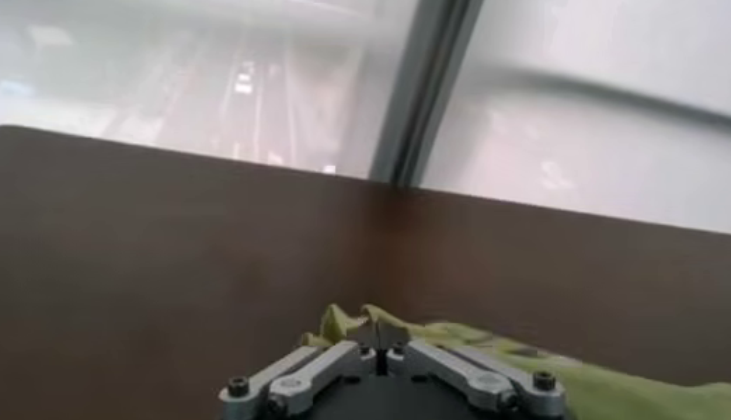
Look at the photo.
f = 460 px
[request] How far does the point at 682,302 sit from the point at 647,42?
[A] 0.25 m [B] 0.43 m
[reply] [B] 0.43 m
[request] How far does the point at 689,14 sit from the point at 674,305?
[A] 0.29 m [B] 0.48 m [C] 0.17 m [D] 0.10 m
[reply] [B] 0.48 m
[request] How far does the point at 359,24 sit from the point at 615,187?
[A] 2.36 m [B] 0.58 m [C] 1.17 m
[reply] [B] 0.58 m
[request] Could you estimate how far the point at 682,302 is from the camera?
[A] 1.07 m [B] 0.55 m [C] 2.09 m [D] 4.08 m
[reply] [B] 0.55 m
